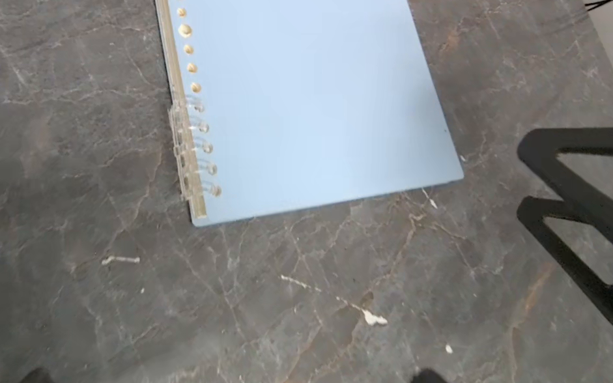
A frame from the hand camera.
Which is farther away in this picture, pixel 85,259 or pixel 370,49?
Pixel 370,49.
As seen in the photo, which lies farther from the camera: pixel 357,114 or pixel 260,374?
Pixel 357,114.
Give me the depth of pixel 600,333. In centimetres, please.
36.6 centimeters.
How far into the scene is pixel 15,365, counting from the camera, in centimetres?
14.7 centimeters.
Tell me the distance between pixel 318,342 and pixel 15,365. In centimetres, please.
13.1 centimeters.
Is pixel 318,342 less than 40 centimeters from the camera? Reply YES or NO.
YES.
